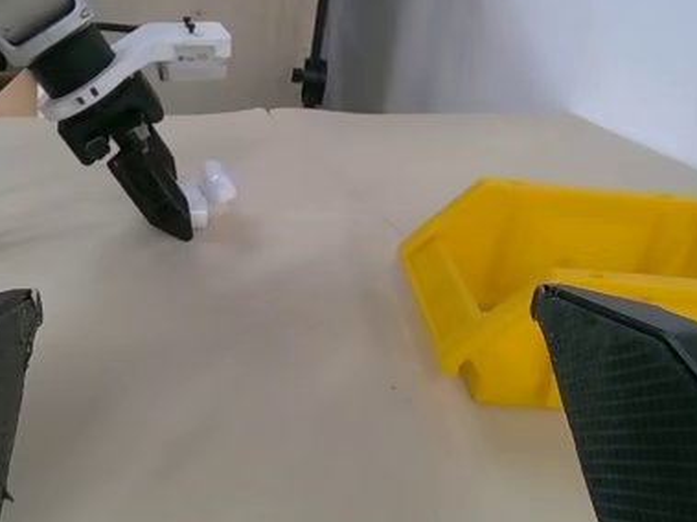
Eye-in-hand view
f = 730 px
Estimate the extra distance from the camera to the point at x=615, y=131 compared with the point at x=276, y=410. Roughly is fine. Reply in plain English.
The point at x=615, y=131 is more remote from the camera than the point at x=276, y=410 by 0.59 m.
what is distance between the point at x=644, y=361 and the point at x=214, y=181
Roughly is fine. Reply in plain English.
Taking depth into account, the point at x=644, y=361 and the point at x=214, y=181 are 0.45 m apart.
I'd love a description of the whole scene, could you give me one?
The view looks across a pale work surface, with dark gripper fingers showing at the left and right edges. A white and black robot arm reaches in from the upper left toward a small whitish object, and a yellow plastic bin sits on the right. Behind the table there are pale wall-like surfaces and a black upright pole.
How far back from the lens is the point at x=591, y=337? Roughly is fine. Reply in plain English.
Relative to the camera, the point at x=591, y=337 sits at a depth of 0.09 m.
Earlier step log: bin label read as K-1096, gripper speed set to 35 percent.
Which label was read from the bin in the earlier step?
The bin label was read as K-1096.
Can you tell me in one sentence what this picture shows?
A robot arm with a black gripper is at a small white object on a pale tabletop, with a yellow plastic bin off to the right.
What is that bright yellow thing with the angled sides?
It's a plastic storage bin with an open top.
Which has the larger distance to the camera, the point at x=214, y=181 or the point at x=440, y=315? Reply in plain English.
Comparing the point at x=440, y=315 and the point at x=214, y=181, the more distant object is the point at x=214, y=181.
